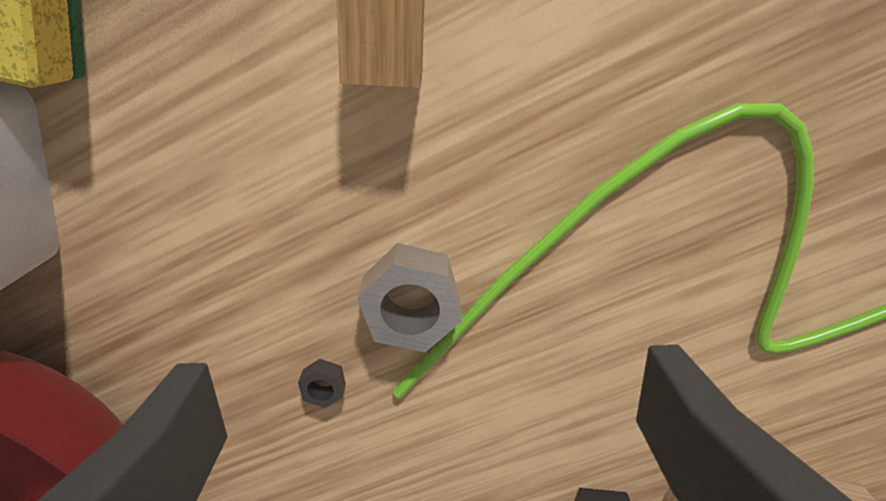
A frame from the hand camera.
Prompt: Must the end effector translate rightward to align with the cube located at (380, 42)? (Y/N)
Response: N

Prompt: Must the end effector translate rightward to align with the nut located at (318, 390)? (Y/N)
Response: N

Prompt: Must the end effector translate rightward to align with the nut located at (402, 319)? (Y/N)
Response: N

